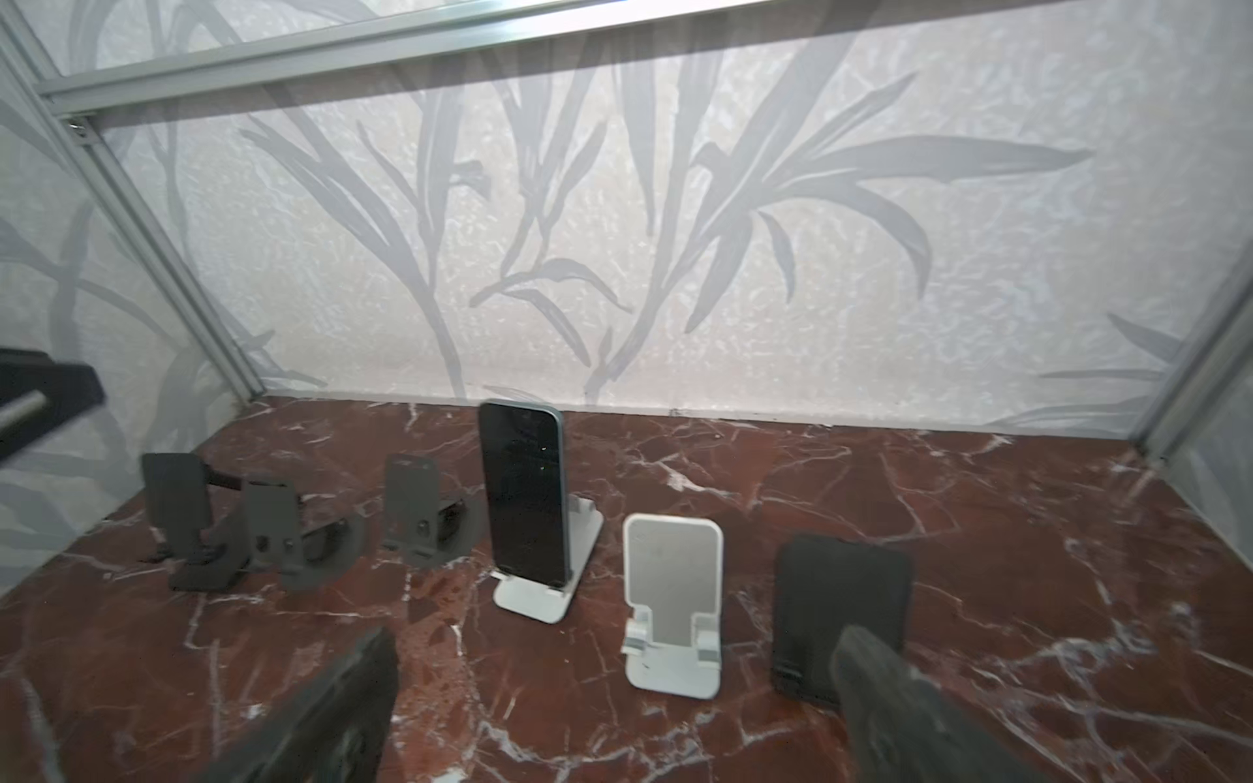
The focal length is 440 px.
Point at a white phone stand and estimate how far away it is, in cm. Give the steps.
Position in the image: (672, 547)
Endpoints: (670, 693), (674, 516)
Size in pixels = sqrt((674 - 670)^2 + (693 - 516)^2) = 177 px
Actual size ≈ 12.4 cm
Distance from the camera = focal length * actual size / size in pixels = 440 * 12.4 / 177 = 30.8 cm
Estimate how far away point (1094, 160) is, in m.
0.366
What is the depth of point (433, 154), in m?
0.481
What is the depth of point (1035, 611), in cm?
33.1
